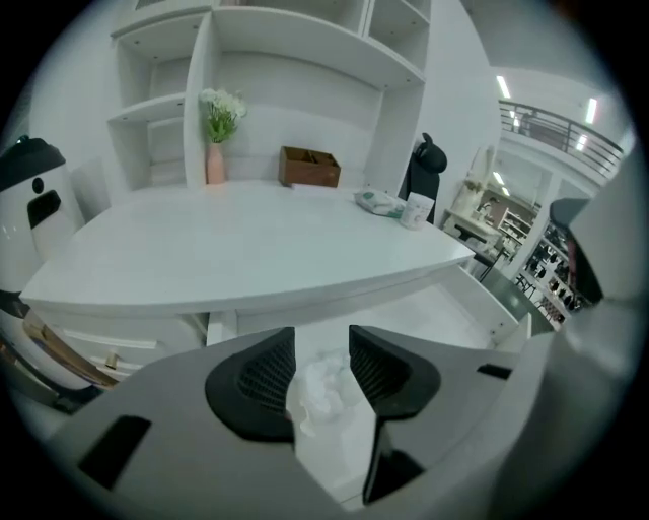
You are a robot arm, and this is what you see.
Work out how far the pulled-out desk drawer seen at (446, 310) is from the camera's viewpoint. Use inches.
12 in
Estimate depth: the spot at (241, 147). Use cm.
46 cm
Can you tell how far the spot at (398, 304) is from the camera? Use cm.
30 cm
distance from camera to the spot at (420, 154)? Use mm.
634 mm
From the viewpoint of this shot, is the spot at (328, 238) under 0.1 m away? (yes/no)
no
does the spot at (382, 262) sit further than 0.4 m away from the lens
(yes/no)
no
